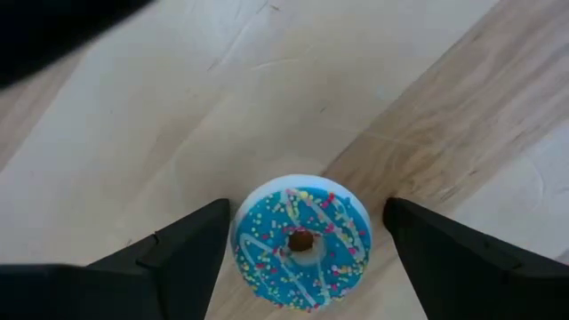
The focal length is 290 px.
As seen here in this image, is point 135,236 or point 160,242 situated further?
point 135,236

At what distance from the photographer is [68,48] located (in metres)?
0.087

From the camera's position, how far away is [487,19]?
0.260 feet

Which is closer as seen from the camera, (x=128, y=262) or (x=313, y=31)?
(x=128, y=262)

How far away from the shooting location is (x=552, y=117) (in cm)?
8.6

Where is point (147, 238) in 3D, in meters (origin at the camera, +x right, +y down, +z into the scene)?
(-0.035, 0.019, 0.072)

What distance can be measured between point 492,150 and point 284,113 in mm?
67

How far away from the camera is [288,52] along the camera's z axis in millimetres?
85

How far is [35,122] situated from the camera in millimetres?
95

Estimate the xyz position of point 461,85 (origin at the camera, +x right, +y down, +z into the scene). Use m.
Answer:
(0.052, -0.023, 0.085)

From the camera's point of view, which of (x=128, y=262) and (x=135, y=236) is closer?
(x=128, y=262)

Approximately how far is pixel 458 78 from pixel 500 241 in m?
0.047

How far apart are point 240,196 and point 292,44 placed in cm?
5.2

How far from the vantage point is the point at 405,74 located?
8.5 centimetres

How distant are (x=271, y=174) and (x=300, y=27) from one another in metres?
0.046

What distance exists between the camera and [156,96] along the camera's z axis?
90 millimetres

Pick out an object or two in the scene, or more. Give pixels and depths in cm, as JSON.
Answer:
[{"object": "blue donut", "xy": [300, 240], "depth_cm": 9.1}]

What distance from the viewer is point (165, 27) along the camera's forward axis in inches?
3.31
